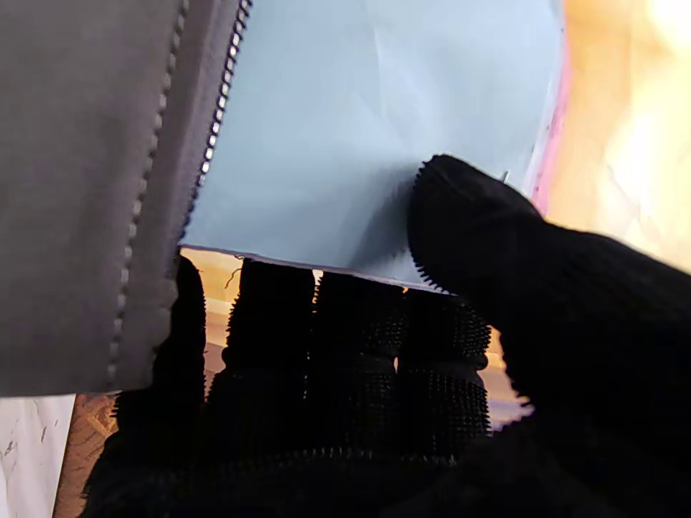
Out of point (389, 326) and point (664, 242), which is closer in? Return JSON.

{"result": "point (389, 326)"}

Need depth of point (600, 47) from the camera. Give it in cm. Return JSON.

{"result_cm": 58}

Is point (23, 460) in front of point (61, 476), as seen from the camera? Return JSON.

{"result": true}

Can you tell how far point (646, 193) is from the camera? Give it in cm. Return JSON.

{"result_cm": 57}

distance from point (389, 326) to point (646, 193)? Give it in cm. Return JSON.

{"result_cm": 64}

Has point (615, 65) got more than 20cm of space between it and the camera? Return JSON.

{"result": true}

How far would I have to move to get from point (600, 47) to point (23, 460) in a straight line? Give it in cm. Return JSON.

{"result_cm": 89}

